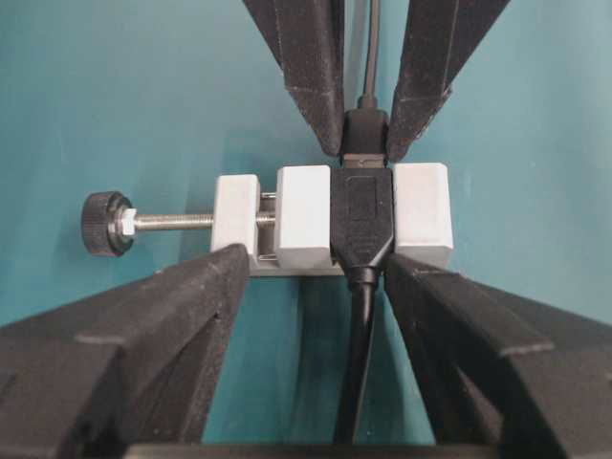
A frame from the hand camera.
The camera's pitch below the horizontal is 67 deg.
